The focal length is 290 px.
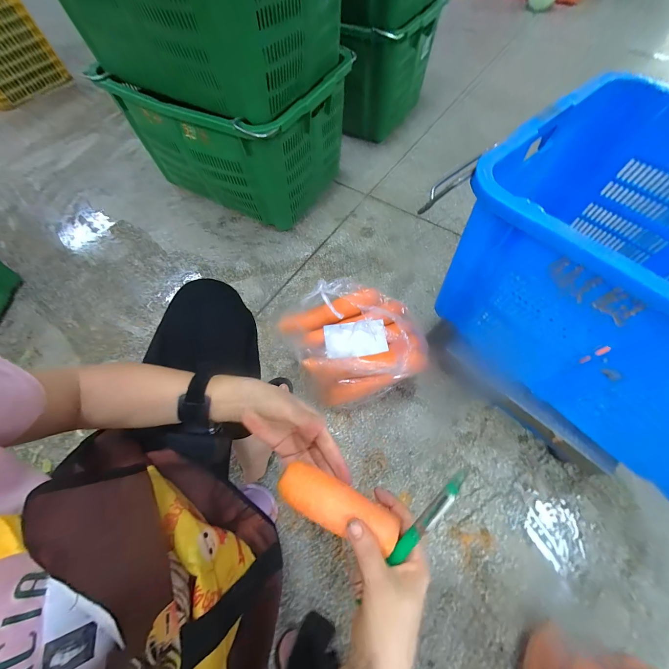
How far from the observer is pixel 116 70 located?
2.774 ft

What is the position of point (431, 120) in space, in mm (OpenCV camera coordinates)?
(445, -982, 1308)

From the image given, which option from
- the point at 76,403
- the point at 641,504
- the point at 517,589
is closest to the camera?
the point at 76,403

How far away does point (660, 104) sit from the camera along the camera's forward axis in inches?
20.18

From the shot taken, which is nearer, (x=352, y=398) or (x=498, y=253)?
(x=498, y=253)

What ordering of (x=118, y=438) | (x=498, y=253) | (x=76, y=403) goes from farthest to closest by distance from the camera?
(x=498, y=253)
(x=118, y=438)
(x=76, y=403)

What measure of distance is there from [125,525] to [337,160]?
115.7cm

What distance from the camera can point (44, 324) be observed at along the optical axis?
0.907m

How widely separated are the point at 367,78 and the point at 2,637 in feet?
4.723

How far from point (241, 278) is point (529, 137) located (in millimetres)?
799

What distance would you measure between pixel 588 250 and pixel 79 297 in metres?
1.303

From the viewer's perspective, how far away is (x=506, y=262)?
17.71 inches

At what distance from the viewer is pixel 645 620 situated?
551 millimetres

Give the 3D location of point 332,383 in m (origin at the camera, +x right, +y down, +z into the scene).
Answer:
(-0.004, 0.104, 0.609)

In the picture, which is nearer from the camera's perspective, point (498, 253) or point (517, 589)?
point (498, 253)

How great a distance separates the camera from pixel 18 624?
6.66 inches

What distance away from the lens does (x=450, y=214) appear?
3.412 ft

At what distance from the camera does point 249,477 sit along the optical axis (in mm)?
611

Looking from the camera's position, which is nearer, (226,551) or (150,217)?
(226,551)

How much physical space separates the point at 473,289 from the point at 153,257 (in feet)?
3.371

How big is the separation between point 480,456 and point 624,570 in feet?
1.085

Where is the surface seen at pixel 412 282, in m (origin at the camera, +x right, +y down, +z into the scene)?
(0.246, -0.164, 0.899)

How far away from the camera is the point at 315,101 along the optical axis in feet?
2.533
